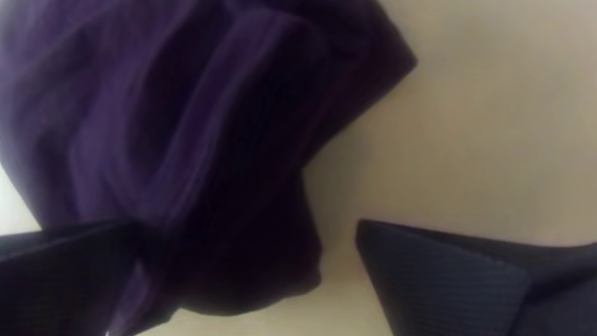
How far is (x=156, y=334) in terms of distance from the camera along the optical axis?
7.10 inches

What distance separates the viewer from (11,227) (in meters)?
0.184

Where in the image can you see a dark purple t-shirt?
[106,83]

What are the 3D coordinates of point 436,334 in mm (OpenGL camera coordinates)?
(34, -40, -69)

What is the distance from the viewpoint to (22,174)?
12.0cm

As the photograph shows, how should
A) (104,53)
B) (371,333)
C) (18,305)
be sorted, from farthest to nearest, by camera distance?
(371,333), (104,53), (18,305)

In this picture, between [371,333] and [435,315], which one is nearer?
[435,315]

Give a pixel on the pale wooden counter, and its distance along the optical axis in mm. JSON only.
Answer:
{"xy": [491, 142], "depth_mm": 191}

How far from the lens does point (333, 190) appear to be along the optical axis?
18.9cm

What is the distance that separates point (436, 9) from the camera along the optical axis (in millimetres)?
198

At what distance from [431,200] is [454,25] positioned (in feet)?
0.385

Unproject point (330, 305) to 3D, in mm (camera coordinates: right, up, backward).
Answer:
(20, -79, -184)

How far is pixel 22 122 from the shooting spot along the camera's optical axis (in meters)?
0.119

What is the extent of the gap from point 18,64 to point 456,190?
0.259 m

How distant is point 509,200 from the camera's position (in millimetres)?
188

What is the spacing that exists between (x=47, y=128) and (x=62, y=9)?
61 mm

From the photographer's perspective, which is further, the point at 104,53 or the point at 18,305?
the point at 104,53

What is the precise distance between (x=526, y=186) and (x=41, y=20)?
0.997 feet

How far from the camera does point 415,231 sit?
0.085m
